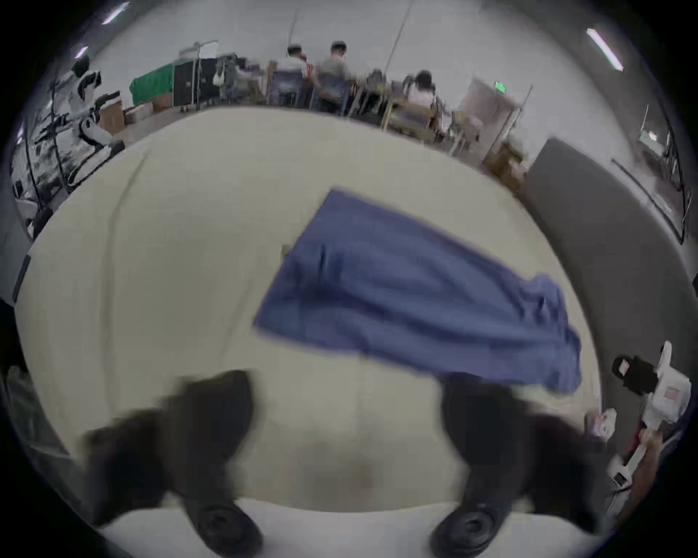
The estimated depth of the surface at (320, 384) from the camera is 7.4 in.
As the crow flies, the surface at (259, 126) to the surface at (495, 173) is 232.8 in.
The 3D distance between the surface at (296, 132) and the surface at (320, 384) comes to 29.9 in.
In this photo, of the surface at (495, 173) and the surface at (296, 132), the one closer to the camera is the surface at (296, 132).
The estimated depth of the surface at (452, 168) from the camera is 30.4 in.
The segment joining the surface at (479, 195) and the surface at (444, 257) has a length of 20.7 in.
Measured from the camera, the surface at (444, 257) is 13.4 in away.
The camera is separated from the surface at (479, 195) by 25.3 in.
